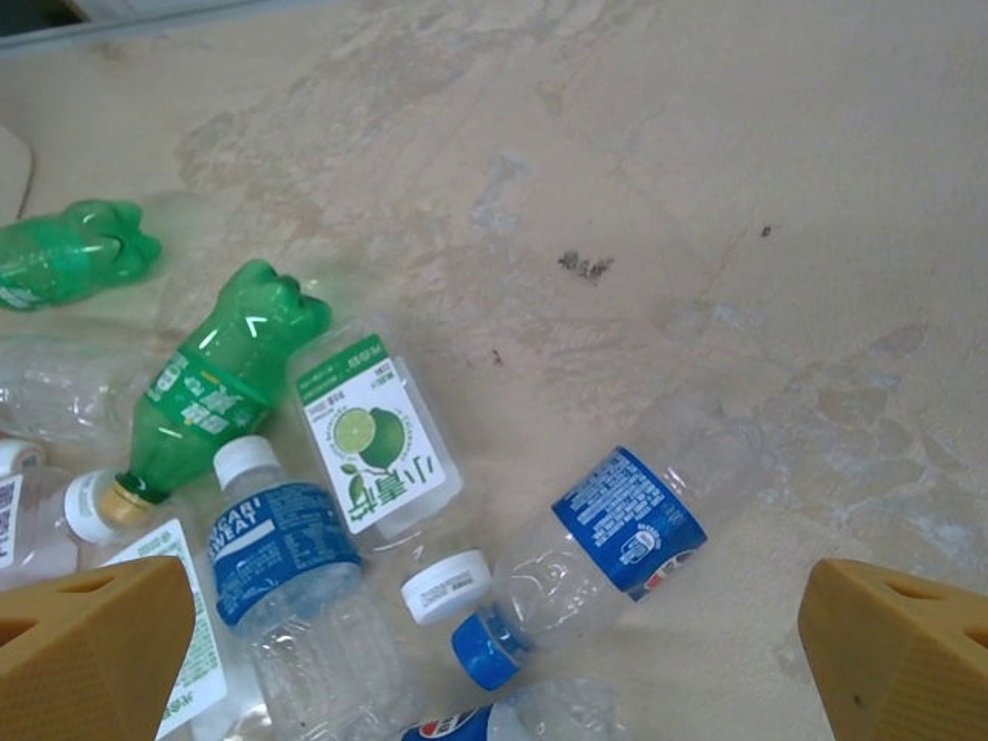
Operator: Does hugging the right side of the frame give less or more clearance from the crushed green bottle at (216,386) than hugging the left side? Return JSON.
Robot: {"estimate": "more"}
Operator: From the camera's spot, on which side of the crushed green bottle at (216,386) should I tell someone to look for the lime-labelled bottle at (371,440), right or left? Return JSON.
Robot: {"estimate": "right"}
Operator: Relative to the blue-labelled bottle at (618,541), which way, right or left in the camera view, is the gripper's sideways misalignment? Return JSON.
Robot: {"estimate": "left"}
Operator: To pan the camera from the blue-labelled bottle at (618,541) toward the Pocari Sweat bottle at (284,564), which way should it turn, left or right? Return JSON.
Robot: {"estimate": "left"}
